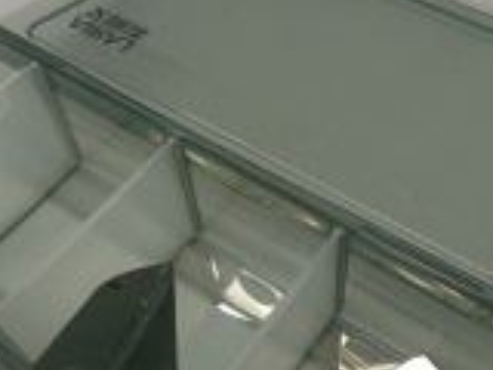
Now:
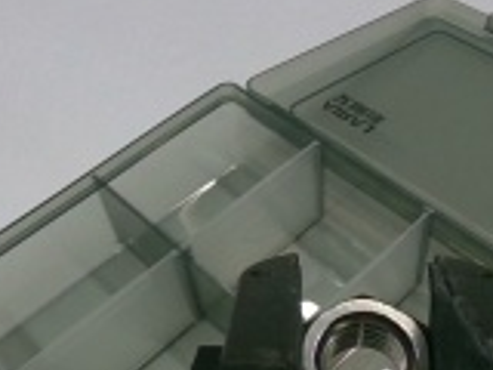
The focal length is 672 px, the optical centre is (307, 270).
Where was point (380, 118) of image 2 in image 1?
[144, 32]
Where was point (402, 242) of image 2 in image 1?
[144, 176]
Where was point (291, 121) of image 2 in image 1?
[9, 42]
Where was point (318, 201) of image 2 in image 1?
[69, 142]
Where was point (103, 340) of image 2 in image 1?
out of view
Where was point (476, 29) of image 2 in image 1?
out of view
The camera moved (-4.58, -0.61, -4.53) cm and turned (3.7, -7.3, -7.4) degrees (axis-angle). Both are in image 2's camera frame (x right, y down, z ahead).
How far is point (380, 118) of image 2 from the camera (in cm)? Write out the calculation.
Same point in image 1: (144, 32)
Lens distortion: small
Without the rotation = (144, 32) rotated by (-3.7, 7.3, 7.4) degrees = (262, 71)
Shift in x = 262 - 380 = -118 px
Pixels from centre = 262 - 307 = -45 px
Depth = (focal length * move right - pixels from centre * move ahead) / shift = (672 * (-4.58) - (-45) * (-4.53)) / (-118) = (-3077.76 - 203.85) / (-118) = -3281.61 / (-118) = 27.8 cm
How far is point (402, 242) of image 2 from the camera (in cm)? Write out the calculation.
Same point in image 1: (144, 176)
Lens distortion: small
Without the rotation = (144, 176) rotated by (-3.7, 7.3, 7.4) degrees = (243, 207)
Shift in x = 243 - 402 = -159 px
Pixels from centre = 243 - 307 = -64 px
Depth = (focal length * move right - pixels from centre * move ahead) / shift = (672 * (-4.58) - (-64) * (-4.53)) / (-159) = (-3077.76 - 289.92) / (-159) = -3367.68 / (-159) = 21.2 cm
